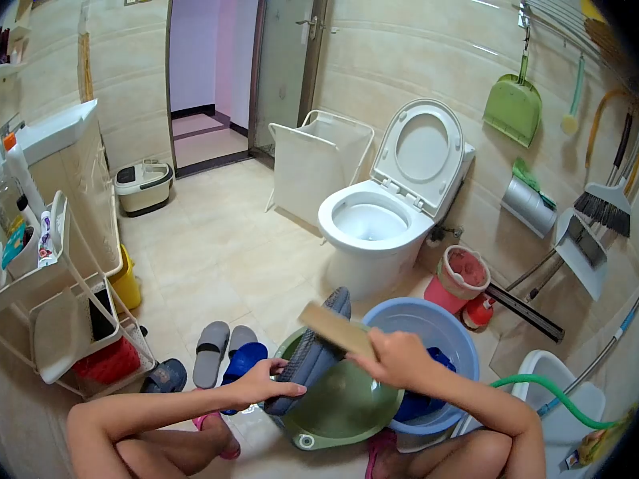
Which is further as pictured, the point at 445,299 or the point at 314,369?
the point at 445,299

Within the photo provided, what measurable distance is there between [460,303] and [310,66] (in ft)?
4.884

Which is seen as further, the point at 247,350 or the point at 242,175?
the point at 242,175

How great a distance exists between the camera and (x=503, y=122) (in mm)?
683

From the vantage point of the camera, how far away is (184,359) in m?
0.691

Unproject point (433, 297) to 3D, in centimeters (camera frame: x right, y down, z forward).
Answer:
(58.8, 29.6, 114.8)

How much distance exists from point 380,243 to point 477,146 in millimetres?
662

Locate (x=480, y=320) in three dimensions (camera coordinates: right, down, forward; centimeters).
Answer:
(80.5, 39.6, 97.9)

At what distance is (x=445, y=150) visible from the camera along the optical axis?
80.3 centimetres

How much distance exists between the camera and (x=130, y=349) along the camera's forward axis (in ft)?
1.837

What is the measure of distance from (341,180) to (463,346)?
89.5 cm

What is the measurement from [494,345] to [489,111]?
3.657 ft

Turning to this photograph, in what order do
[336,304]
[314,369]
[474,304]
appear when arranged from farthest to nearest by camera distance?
1. [474,304]
2. [336,304]
3. [314,369]

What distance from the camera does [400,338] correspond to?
0.321 m

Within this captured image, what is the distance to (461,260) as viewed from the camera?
1.091 meters

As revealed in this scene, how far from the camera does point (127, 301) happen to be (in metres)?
0.667

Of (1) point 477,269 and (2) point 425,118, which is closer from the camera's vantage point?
(2) point 425,118

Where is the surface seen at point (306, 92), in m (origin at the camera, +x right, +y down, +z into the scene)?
(-0.064, -0.850, 1.237)

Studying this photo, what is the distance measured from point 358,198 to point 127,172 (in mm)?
1243

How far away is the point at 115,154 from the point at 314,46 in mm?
1293

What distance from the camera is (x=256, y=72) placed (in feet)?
4.724

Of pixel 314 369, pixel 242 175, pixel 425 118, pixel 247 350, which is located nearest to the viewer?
pixel 314 369

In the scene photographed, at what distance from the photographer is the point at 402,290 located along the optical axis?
1.179m
